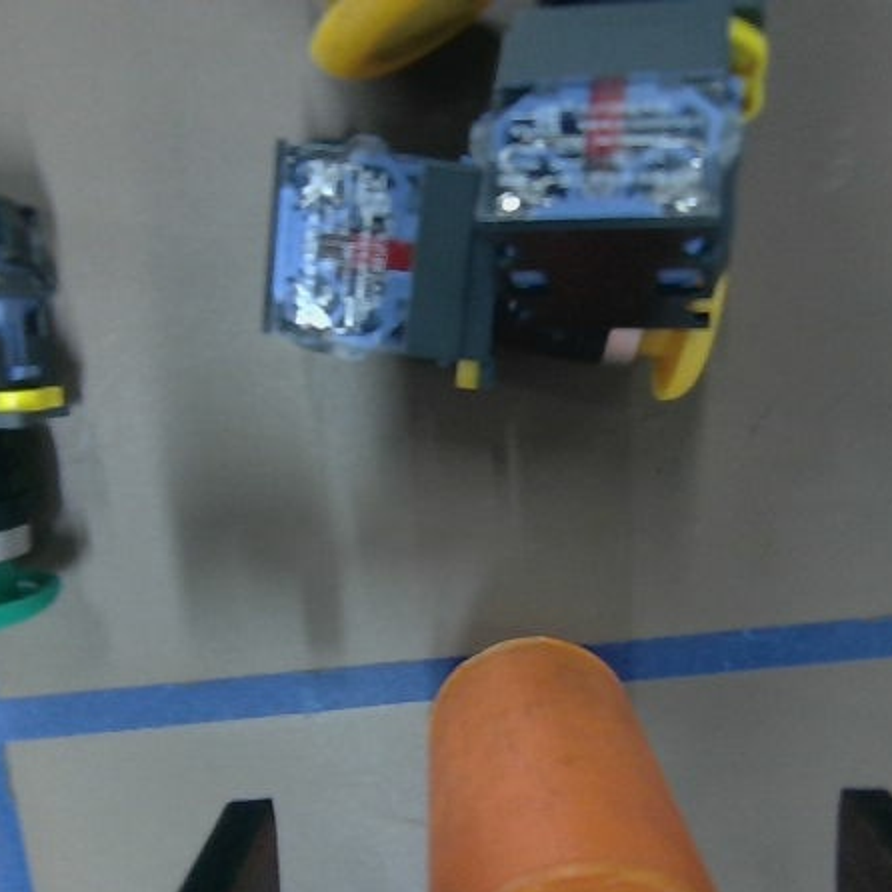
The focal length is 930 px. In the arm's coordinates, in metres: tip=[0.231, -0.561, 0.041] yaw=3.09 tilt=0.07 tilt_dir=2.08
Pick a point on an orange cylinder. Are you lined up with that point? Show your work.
Orange cylinder: at (563, 859)
Spot straight below the gripper: (549, 816)
Offset right in the picture ~ -0.001 m
Offset up in the picture ~ 0.010 m, after correcting for the viewing angle (in raw pixels, the point is below the landing spot)
Picture right, in the arm's axes = (cos(yaw), sin(yaw)) = (cos(3.09), sin(3.09)) = (-0.999, 0.052)
Picture up, in the arm's axes = (-sin(yaw), cos(yaw)) = (-0.052, -0.999)
Move = offset right * picture right + offset up * picture up = -0.001 * (-0.999, 0.052) + 0.010 * (-0.052, -0.999) = (0.000, -0.010) m
New position = tip + move = (0.231, -0.561) + (0.000, -0.010) = (0.231, -0.571) m
Length of the move = sqrt(0.000**2 + (-0.010)**2) = 0.010 m
Lined up (within 0.02 m)? 0.010 < 0.02, so yes
